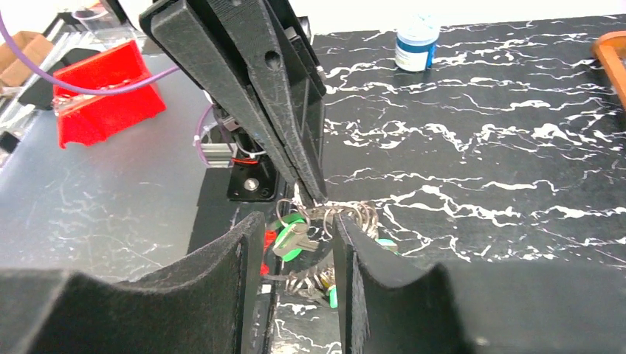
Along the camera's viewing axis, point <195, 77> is 16 cm out.
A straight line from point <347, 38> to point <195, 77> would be 51 cm long.
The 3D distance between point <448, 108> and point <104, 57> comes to 58 cm.
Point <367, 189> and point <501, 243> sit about 17 cm from each other.
